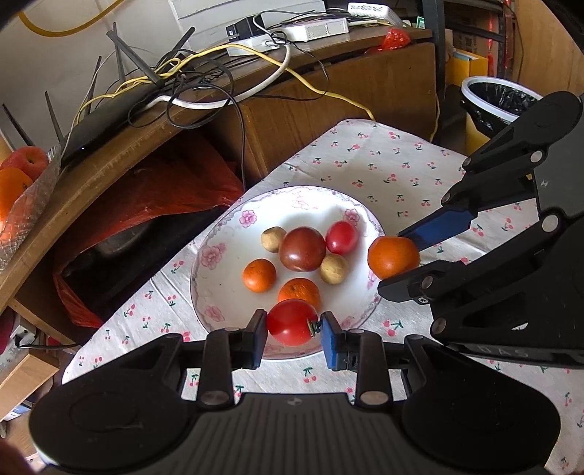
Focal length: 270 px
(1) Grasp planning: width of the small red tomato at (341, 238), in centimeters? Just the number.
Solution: 2.8
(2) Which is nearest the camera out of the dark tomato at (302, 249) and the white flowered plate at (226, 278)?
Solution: dark tomato
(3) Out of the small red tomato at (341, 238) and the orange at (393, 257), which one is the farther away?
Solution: small red tomato
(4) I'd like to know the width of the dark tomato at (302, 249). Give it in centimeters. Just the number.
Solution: 3.7
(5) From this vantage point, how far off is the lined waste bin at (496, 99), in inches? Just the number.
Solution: 17.6
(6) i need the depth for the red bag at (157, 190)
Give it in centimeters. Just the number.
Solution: 33.1
